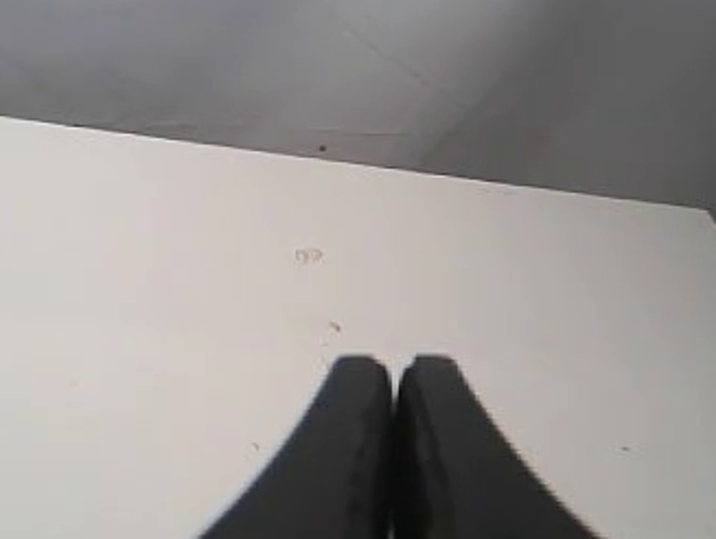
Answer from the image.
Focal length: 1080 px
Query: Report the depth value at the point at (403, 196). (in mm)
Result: It's about 691 mm away.
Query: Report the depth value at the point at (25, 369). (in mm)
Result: The depth is 470 mm.
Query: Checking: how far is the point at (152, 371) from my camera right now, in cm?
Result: Around 48.4 cm.
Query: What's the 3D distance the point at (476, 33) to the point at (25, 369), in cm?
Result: Looks like 62.0 cm.
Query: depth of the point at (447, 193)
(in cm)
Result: 70.7 cm, roughly.
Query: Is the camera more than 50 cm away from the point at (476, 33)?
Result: Yep.
